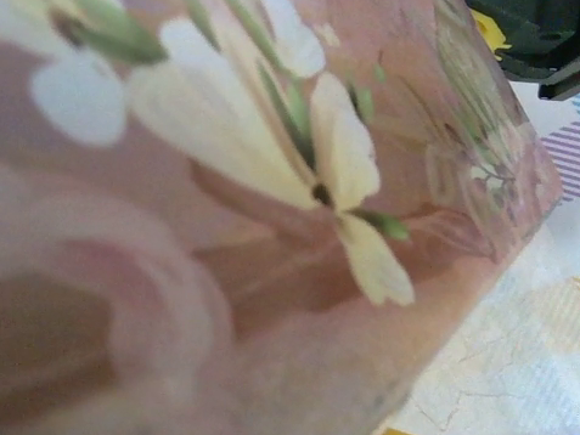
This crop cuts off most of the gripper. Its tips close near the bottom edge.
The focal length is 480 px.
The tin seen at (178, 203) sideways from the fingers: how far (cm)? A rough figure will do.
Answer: 1 cm left
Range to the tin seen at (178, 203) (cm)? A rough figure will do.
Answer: 5 cm
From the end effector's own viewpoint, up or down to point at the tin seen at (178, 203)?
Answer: Up
